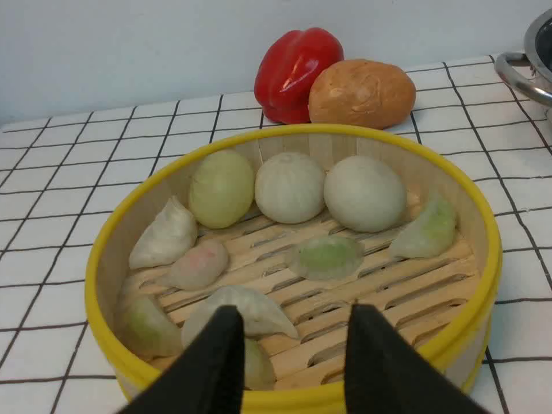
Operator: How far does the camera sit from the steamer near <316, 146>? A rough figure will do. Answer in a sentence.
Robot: The range from the camera to the steamer near <316, 146> is 15 inches.
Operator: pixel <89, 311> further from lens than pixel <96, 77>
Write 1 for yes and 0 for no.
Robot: 0
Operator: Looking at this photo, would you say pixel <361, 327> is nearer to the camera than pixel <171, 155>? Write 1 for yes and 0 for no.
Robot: 1
